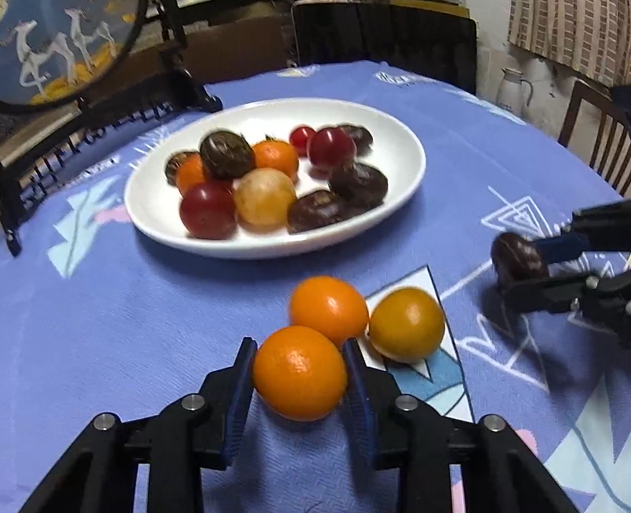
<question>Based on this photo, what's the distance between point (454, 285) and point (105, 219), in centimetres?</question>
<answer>31.1cm</answer>
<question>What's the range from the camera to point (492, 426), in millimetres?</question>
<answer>62mm</answer>
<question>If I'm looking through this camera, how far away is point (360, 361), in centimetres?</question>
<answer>10.1cm</answer>
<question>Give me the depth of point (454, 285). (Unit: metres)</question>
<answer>0.172m</answer>
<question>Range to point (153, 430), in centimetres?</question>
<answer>6.5cm</answer>
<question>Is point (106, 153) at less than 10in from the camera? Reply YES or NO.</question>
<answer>NO</answer>
